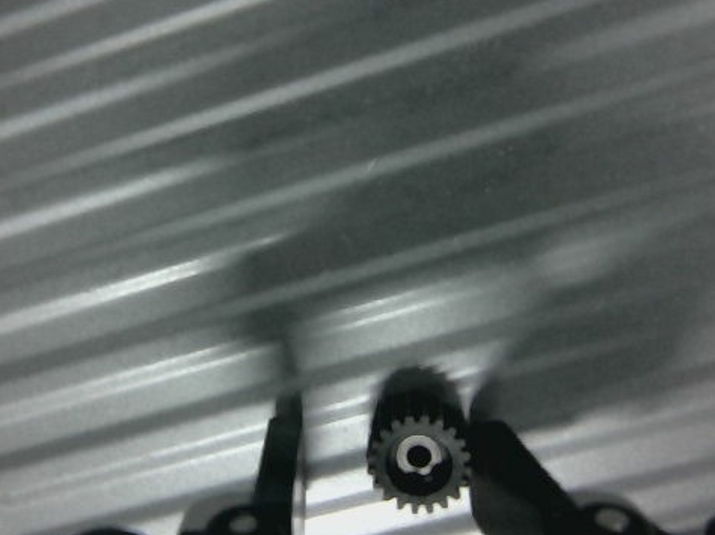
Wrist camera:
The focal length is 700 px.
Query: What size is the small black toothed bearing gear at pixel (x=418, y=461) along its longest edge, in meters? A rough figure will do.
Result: 0.03 meters.
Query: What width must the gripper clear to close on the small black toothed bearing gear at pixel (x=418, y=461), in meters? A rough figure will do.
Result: 0.02 meters.
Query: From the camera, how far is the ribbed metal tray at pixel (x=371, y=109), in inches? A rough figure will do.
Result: 6 inches.
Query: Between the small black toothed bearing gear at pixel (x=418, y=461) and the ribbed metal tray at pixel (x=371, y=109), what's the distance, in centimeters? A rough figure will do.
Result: 7 centimeters.
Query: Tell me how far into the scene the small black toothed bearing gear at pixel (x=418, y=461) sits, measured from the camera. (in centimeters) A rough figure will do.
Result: 15 centimeters.
